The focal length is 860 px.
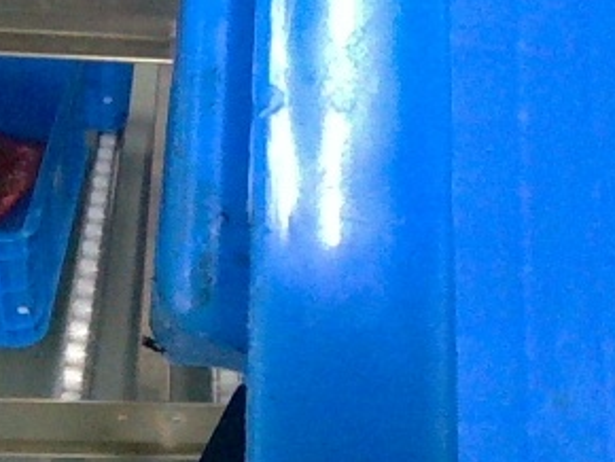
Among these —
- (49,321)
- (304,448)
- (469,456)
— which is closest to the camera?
(304,448)

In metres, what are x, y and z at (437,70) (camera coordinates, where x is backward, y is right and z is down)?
(-0.073, 0.011, -0.013)

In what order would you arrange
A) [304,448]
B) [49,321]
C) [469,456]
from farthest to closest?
[49,321] > [469,456] > [304,448]

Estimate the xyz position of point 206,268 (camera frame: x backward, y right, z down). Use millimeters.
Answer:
(-84, -10, 4)

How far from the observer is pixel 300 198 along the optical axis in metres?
0.07

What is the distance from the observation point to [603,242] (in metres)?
0.24

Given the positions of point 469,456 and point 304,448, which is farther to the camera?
point 469,456

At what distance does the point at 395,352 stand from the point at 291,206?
0.55 inches

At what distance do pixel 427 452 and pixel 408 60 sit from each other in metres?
0.03

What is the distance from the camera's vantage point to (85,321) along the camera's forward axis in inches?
40.16

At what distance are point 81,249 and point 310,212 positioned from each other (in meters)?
1.09

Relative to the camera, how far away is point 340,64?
0.234 feet

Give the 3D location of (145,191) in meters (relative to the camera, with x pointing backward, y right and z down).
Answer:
(-1.232, -0.235, -0.057)

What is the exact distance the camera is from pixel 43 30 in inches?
20.45

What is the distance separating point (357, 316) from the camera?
6.7cm

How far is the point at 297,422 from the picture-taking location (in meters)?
0.06

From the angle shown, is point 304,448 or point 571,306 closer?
point 304,448

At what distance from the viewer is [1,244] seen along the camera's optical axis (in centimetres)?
86.8

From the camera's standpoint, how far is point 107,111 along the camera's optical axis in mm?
1298

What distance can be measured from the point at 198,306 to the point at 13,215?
1115 millimetres

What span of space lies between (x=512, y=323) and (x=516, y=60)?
0.07 meters

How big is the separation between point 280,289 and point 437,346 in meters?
0.01
